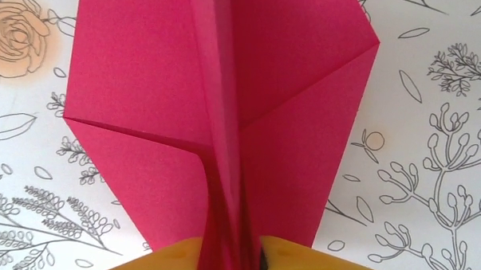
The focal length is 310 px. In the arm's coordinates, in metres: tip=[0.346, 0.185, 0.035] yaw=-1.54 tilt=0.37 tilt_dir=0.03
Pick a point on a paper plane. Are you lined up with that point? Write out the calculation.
Paper plane: pixel (226, 84)
Going straight down, the gripper lands at: (231, 246)
Offset right in the image ≈ 0.000 m
Offset up in the image ≈ 0.050 m
Image right, in the arm's axes = (cos(yaw), sin(yaw)) = (cos(-1.54), sin(-1.54)) = (0.031, -1.000)
Image up, in the arm's axes = (-sin(yaw), cos(yaw)) = (1.000, 0.031)
Move = offset right * image right + offset up * image up = 0.000 * (0.031, -1.000) + 0.050 * (1.000, 0.031) = (0.050, 0.002) m
Target = tip + move = (0.346, 0.185) + (0.050, 0.002) = (0.396, 0.187) m
Distance to move = sqrt(0.050^2 + 0.002^2) = 0.050 m
Lined up (within 0.02 m)? 0.050 >= 0.02, so no
